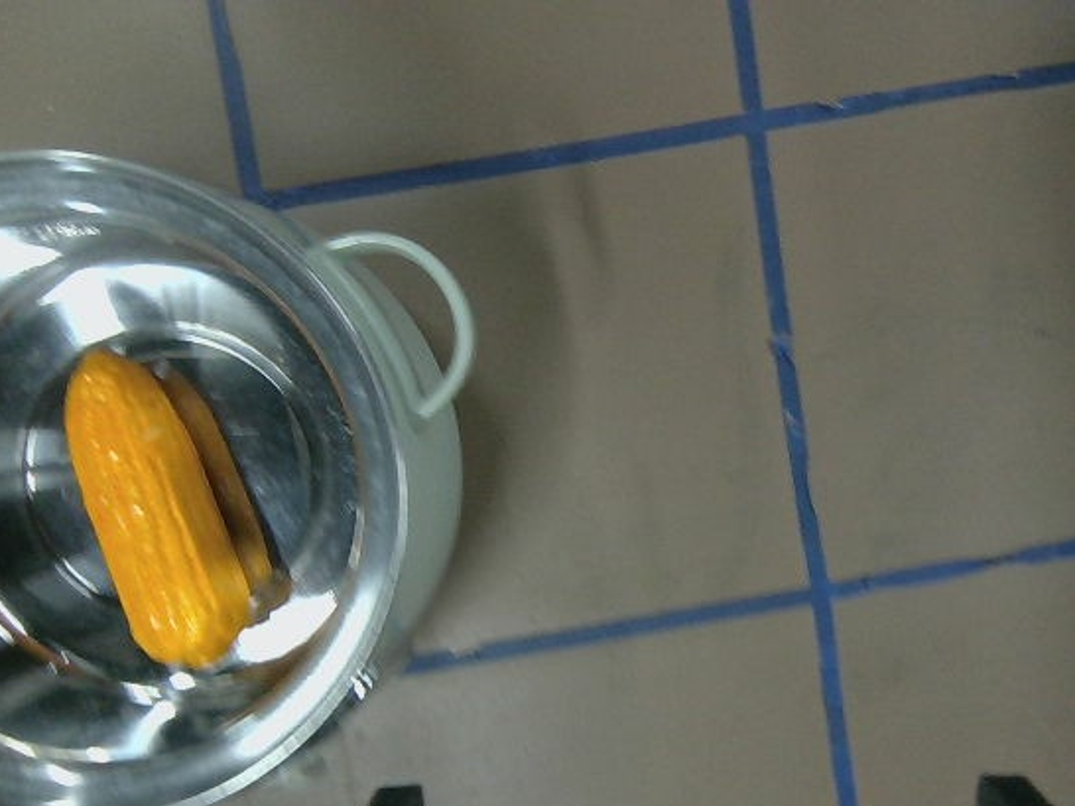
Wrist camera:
[request] What's the span of the corn seen at (x=174, y=562) along its longest direction in millimetres?
[reply] 134 millimeters.
[request] How far does the corn seen at (x=174, y=562) lie from the point of view of this shot in millimetres?
[reply] 364 millimeters.
